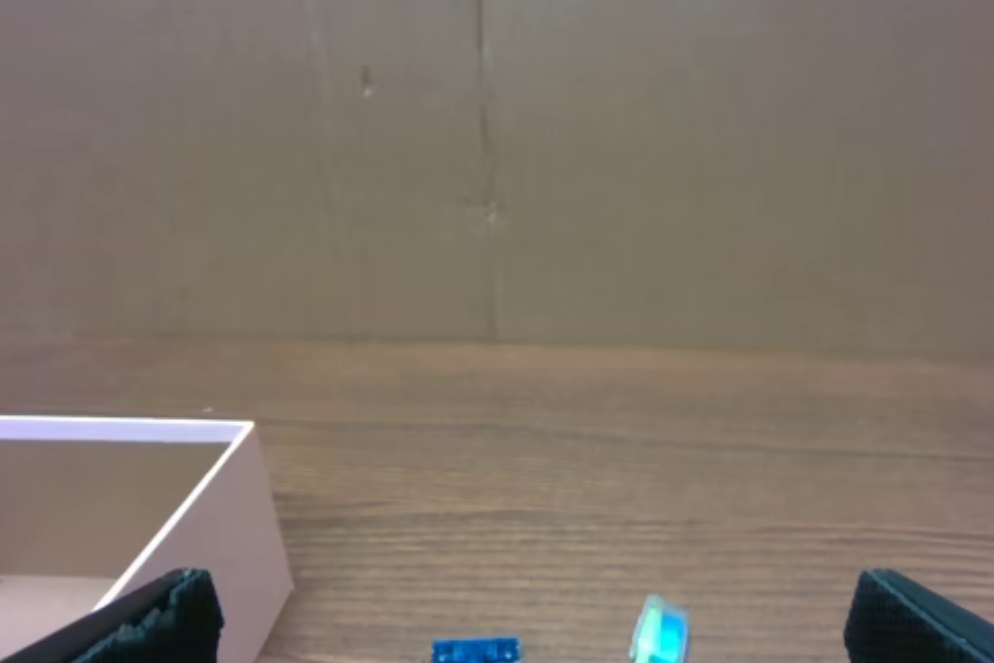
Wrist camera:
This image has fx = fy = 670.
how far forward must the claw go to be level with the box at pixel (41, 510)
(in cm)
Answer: About 20.8cm
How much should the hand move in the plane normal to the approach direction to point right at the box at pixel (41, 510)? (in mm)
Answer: Left: 254mm and down: 141mm
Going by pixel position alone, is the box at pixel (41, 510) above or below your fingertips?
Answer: Above
